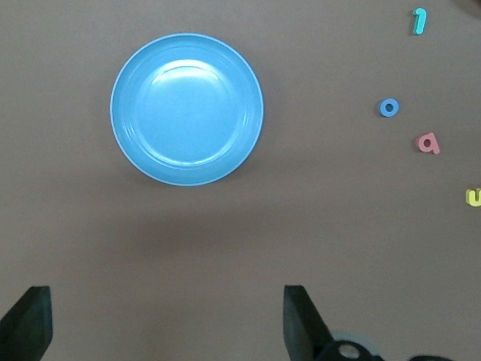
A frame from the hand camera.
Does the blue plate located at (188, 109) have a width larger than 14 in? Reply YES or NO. NO.
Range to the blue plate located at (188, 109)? Around 20.7 in.
